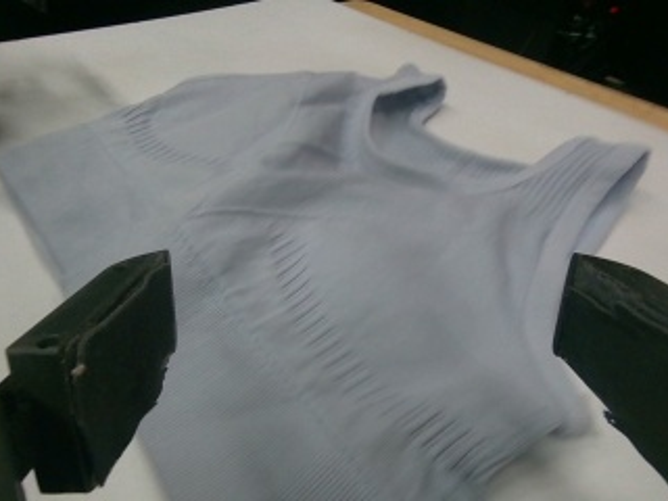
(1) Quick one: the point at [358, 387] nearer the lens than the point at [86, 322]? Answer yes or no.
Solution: No
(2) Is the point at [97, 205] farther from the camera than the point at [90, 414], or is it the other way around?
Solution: The point at [97, 205] is further away.
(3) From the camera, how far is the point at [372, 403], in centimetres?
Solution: 17.2 cm or so.
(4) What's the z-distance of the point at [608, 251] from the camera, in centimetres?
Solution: 25.9 cm or so.
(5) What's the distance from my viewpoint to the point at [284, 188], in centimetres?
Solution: Estimated at 22.9 cm.
